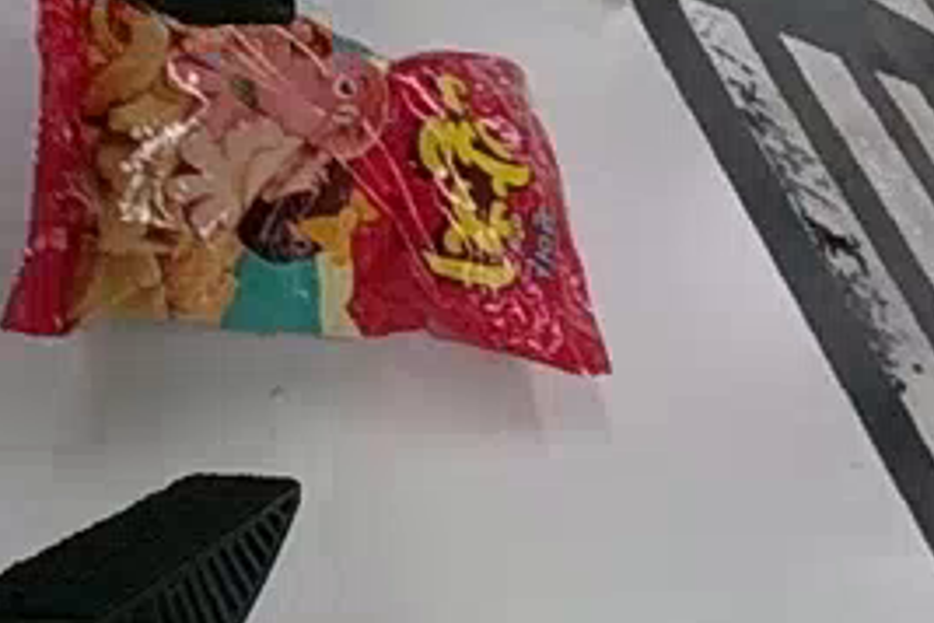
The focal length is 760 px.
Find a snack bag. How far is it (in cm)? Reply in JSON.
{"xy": [295, 187], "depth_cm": 26.5}
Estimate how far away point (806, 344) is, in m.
0.538
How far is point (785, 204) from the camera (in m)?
2.437
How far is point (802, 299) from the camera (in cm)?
216.4
